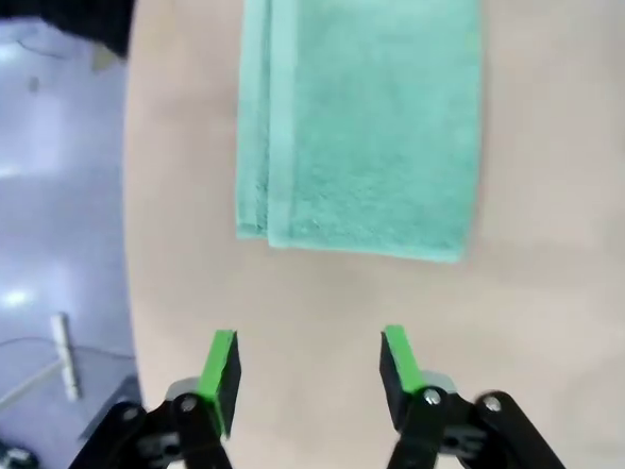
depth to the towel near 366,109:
0.28 meters
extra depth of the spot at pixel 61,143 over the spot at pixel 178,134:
1.06 meters
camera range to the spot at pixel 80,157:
1.36 meters
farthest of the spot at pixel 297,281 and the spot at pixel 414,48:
the spot at pixel 297,281
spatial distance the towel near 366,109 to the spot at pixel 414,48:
0.06 meters
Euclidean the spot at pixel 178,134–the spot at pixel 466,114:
0.23 meters
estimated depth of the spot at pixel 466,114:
0.26 meters
